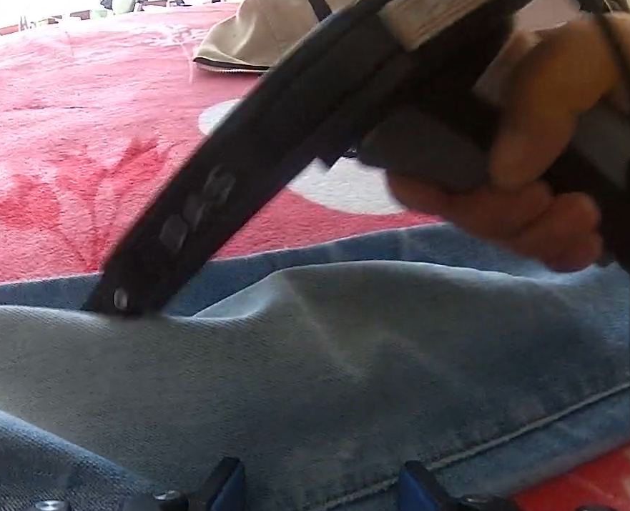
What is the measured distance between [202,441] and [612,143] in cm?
14.9

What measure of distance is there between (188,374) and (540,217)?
0.116 metres

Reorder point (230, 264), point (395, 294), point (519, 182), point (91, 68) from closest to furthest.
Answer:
point (519, 182) → point (395, 294) → point (230, 264) → point (91, 68)

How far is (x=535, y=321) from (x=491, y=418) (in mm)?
52

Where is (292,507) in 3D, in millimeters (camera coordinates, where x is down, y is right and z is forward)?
(70, -7, 138)

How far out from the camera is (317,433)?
151mm

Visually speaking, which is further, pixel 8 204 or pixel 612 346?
pixel 8 204

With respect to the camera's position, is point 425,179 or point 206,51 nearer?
point 425,179

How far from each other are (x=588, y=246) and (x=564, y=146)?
3.6cm

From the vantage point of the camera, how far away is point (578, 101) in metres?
0.131

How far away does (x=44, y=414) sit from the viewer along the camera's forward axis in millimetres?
138

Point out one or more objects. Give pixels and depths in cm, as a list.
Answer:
- pink floral blanket (45,176): 30.3 cm
- light blue jeans (245,376): 15.8 cm

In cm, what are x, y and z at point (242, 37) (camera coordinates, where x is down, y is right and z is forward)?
(-22.6, -7.3, 51.4)

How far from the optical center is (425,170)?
0.151 metres

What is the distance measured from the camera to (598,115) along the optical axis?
13.9cm

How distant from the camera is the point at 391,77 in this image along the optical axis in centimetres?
12.4

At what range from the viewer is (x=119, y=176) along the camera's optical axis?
1.000ft

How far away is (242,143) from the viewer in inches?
5.26
